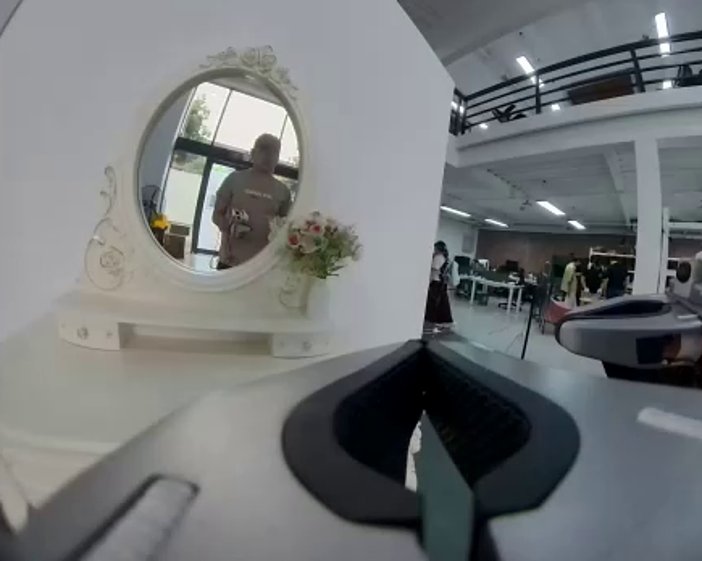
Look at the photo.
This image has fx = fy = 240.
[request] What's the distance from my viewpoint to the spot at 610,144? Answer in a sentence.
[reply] From the lens, the spot at 610,144 is about 120cm away.
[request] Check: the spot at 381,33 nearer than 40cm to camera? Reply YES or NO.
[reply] NO
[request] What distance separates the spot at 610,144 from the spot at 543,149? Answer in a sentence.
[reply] Measured point to point, the spot at 610,144 and the spot at 543,149 are 76cm apart.
